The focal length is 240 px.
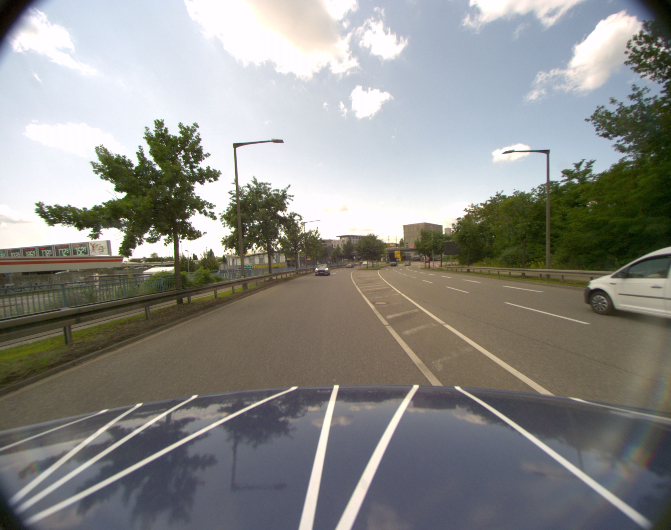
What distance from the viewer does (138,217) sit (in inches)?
253

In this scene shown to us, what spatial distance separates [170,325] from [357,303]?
6489 mm

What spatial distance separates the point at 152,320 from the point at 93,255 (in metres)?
15.3

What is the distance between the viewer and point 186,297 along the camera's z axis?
7921 millimetres

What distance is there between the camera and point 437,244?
42.0m

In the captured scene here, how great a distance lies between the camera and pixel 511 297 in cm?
1063

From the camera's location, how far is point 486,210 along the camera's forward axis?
48627mm

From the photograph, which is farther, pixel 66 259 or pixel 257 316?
pixel 66 259

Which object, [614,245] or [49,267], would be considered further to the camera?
[614,245]

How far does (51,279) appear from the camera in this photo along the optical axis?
2193 inches

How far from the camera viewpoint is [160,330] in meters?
5.93

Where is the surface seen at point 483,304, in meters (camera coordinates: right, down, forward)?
(5.65, 1.43, 9.09)

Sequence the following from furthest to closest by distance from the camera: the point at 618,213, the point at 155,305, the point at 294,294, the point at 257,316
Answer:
the point at 618,213 → the point at 294,294 → the point at 257,316 → the point at 155,305

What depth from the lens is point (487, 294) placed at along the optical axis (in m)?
11.6

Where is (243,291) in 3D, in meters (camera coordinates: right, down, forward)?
(-5.37, 1.39, 13.60)

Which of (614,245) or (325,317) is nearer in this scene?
(325,317)

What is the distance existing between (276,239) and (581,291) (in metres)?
22.6

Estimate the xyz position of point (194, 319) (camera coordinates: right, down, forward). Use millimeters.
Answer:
(-4378, 1609, 7249)

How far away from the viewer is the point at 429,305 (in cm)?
932

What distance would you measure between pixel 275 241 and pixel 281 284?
19.5 feet

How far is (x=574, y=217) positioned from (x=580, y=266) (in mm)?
4532

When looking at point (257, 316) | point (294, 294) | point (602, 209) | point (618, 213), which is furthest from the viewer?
point (602, 209)

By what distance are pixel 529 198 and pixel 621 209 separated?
6192mm
